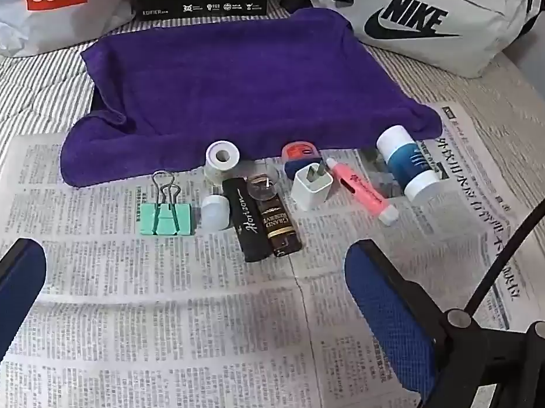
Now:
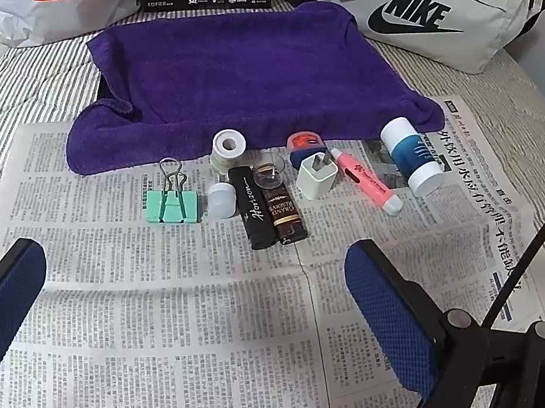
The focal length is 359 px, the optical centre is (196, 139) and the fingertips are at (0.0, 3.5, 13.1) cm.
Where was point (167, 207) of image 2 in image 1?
[160, 219]
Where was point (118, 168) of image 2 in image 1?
[112, 180]
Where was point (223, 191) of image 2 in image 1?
[217, 203]
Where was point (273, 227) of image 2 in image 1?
[267, 239]
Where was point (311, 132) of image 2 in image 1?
[306, 141]
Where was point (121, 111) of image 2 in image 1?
[114, 123]
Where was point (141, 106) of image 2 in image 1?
[135, 118]
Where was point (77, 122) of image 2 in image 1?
[71, 134]
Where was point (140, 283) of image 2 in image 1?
[134, 296]
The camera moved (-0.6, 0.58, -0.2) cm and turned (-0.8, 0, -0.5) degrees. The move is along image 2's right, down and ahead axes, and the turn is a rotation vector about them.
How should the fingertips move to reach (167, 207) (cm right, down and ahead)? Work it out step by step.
Same point in image 1: (160, 219)
Lens distortion: small
Without the rotation = (160, 219) rotated by (0.8, 0, 0.5) degrees = (159, 213)
Shift in x = 159 - 167 = -8 px, too small to triangulate
Depth by eye ≈ 29.1 cm
Right of the camera = (x - centre x) × depth / focal length = (167 - 196) × 29.1 / 359 = -2.4 cm
Down from the camera = (y - centre y) × depth / focal length = (207 - 139) × 29.1 / 359 = 5.5 cm
From the fingertips = (right, down, depth) - fingertips = (-2.4, 5.5, 29.1) - (0.0, 3.5, 13.1) = (-2.4, 2.0, 16.0) cm
Between the fingers? no
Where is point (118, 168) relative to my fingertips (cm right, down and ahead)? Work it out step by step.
Same point in image 1: (112, 180)
Lens distortion: small
Without the rotation = (112, 180) rotated by (0.8, 0, 0.5) degrees = (112, 174)
Shift in x = 112 - 118 = -6 px, too small to triangulate
Depth by eye ≈ 33.0 cm
Right of the camera = (x - centre x) × depth / focal length = (118 - 196) × 33.0 / 359 = -7.2 cm
Down from the camera = (y - centre y) × depth / focal length = (168 - 139) × 33.0 / 359 = 2.7 cm
From the fingertips = (right, down, depth) - fingertips = (-7.2, 2.7, 33.0) - (0.0, 3.5, 13.1) = (-7.2, -0.8, 19.9) cm
Between the fingers? no
